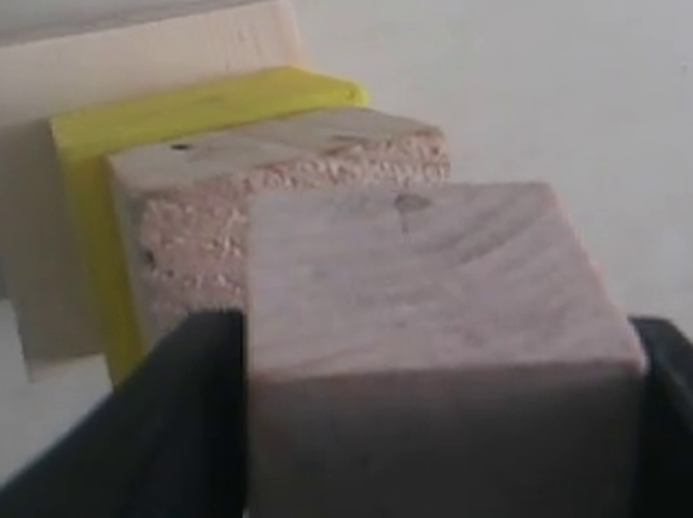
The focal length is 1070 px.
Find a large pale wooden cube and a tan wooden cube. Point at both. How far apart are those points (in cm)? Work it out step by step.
Large pale wooden cube: at (444, 359), depth ≈ 9.9 cm
Tan wooden cube: at (182, 191), depth ≈ 15.8 cm
Offset in the image plane ≈ 3.9 cm
Depth offset = 15.8 − 9.9 = 5.9 cm
Distance = √(offset in the image plane² + depth offset²) = √(3.9² + 5.9²) = 7.1 cm
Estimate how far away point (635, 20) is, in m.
0.40
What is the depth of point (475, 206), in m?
0.13
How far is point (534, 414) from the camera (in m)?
0.10
